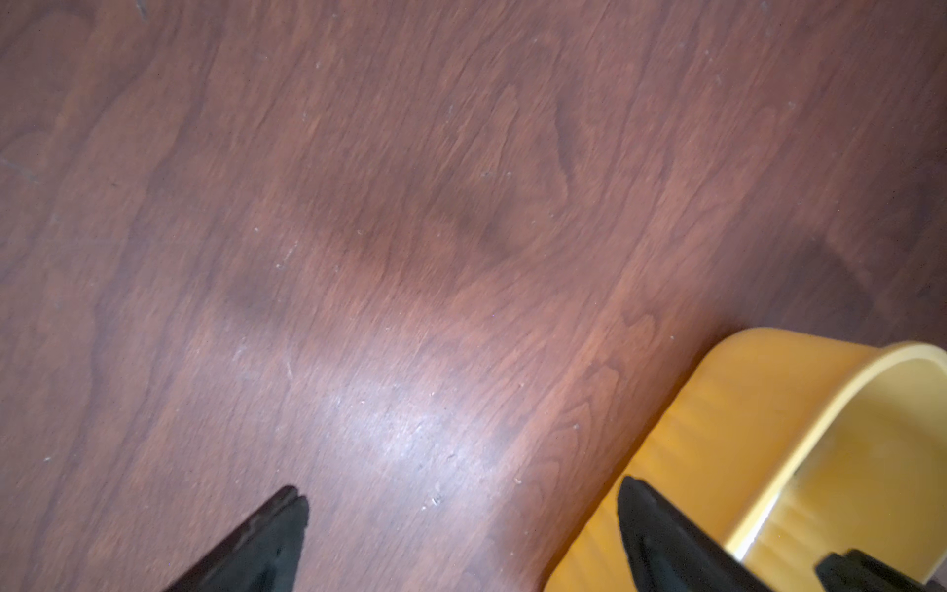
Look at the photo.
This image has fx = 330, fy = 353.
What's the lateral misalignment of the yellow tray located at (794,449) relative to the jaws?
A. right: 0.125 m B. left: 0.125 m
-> A.
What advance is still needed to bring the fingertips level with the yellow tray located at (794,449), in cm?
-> 2.7 cm
